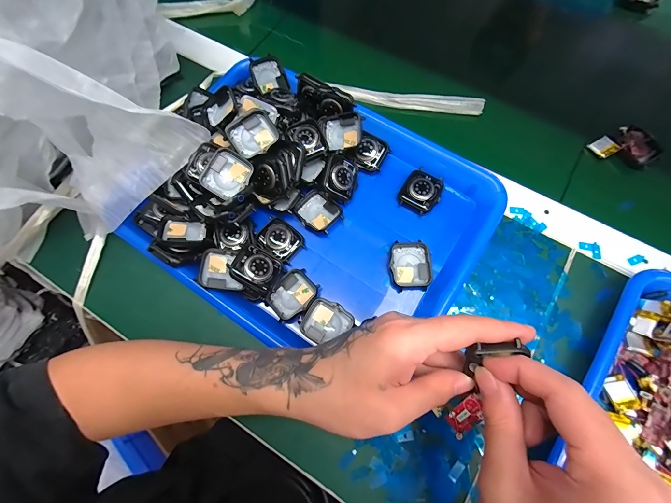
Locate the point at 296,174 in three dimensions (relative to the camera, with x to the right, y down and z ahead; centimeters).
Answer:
(-3.8, -7.5, 29.5)

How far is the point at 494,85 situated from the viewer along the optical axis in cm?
93.1

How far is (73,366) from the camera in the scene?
0.233 meters

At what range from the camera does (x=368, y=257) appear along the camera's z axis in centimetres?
30.1

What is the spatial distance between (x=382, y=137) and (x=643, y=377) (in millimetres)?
314

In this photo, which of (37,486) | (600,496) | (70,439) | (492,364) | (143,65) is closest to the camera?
(600,496)

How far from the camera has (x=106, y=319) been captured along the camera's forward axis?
12.71 inches

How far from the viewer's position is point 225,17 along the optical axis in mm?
425

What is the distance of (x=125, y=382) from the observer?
22.1 cm

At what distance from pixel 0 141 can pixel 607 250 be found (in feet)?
1.870

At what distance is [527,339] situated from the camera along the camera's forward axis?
0.182 meters

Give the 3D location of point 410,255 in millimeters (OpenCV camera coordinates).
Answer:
(73, 4, 293)

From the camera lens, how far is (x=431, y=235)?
306 mm

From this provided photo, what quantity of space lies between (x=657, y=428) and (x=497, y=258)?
17.1cm

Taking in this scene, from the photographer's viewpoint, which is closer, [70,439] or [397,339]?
[397,339]

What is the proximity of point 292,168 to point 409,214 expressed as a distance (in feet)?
0.414

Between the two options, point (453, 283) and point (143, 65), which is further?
point (143, 65)

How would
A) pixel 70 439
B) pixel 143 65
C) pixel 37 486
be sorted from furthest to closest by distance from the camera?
pixel 143 65
pixel 70 439
pixel 37 486

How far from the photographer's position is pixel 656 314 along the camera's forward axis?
0.259 m

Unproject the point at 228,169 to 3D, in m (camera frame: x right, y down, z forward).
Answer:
(-0.099, -0.077, 0.281)

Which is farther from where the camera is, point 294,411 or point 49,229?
point 49,229

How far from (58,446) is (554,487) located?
1.002ft

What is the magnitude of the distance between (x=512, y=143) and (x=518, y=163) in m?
0.072
